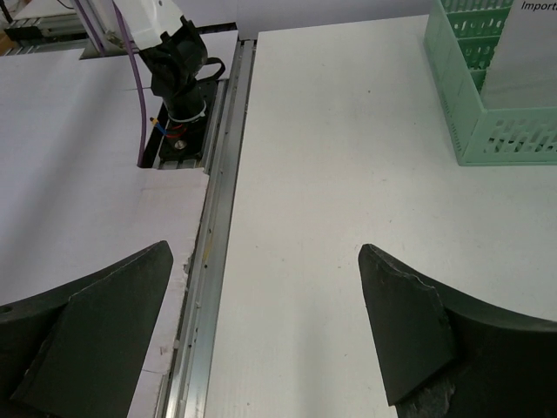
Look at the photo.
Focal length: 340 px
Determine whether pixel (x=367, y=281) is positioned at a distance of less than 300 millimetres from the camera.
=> yep
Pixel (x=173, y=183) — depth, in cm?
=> 49.9 centimetres
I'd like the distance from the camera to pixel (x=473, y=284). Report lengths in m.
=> 0.357 metres
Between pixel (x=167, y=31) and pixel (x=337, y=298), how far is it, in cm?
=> 40.5 centimetres
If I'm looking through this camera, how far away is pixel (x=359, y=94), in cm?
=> 57.0 centimetres
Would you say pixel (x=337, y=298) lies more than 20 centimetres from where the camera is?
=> yep
